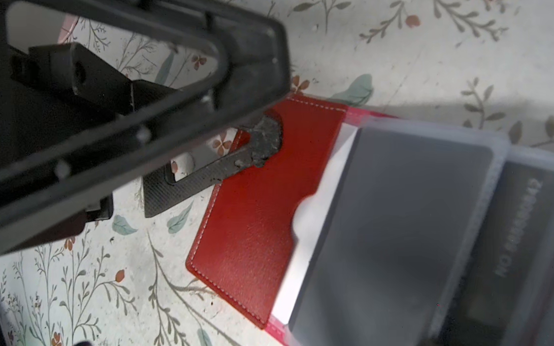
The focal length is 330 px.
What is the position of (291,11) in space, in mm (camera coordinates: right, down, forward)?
(7, -83, 183)

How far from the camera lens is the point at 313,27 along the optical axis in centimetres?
17.3

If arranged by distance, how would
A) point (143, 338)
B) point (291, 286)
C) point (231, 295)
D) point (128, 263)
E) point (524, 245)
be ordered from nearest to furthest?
point (524, 245) → point (291, 286) → point (231, 295) → point (143, 338) → point (128, 263)

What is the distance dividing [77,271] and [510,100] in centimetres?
29.8

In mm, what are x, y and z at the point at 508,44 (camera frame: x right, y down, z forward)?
(84, -43, 124)

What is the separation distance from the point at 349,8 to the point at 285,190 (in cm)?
8.8

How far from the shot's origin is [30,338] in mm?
287

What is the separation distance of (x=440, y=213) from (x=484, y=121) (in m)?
0.045

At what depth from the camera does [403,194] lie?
110 mm

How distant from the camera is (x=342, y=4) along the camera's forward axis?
0.165 meters

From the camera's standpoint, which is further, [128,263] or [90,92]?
[128,263]

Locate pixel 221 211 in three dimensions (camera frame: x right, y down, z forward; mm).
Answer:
(-31, 20, 181)

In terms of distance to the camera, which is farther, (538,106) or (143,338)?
(143,338)

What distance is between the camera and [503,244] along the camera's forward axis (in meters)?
0.093

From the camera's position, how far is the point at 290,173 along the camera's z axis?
0.514 ft

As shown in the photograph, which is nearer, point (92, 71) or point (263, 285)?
point (92, 71)

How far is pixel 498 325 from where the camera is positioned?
91 millimetres

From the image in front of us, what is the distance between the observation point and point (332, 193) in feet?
0.441

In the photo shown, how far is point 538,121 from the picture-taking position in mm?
115

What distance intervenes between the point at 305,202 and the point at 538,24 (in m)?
0.103

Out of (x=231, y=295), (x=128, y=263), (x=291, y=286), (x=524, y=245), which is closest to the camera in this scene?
(x=524, y=245)

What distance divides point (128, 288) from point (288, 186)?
0.142 meters

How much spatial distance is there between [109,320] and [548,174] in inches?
10.00
